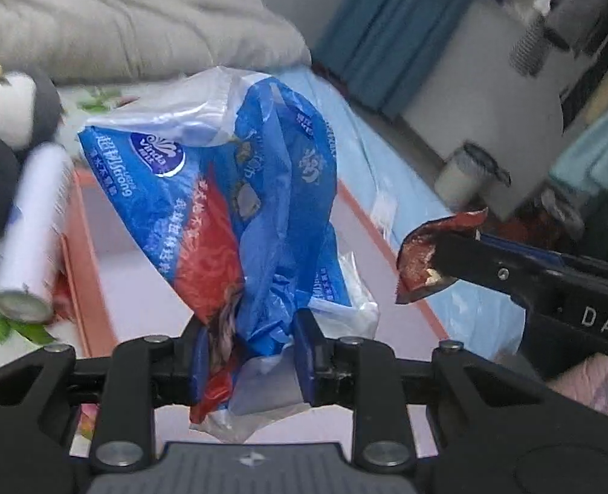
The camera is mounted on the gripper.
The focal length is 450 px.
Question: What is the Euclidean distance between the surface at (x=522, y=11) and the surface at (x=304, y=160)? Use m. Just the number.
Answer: 1.702

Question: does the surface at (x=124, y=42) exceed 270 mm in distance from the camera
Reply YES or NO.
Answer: YES.

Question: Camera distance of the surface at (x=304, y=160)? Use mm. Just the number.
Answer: 139

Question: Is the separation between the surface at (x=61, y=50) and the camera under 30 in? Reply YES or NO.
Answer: YES.

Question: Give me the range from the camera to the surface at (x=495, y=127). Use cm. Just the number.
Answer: 214.3

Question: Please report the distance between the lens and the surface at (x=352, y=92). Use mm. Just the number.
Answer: 2391

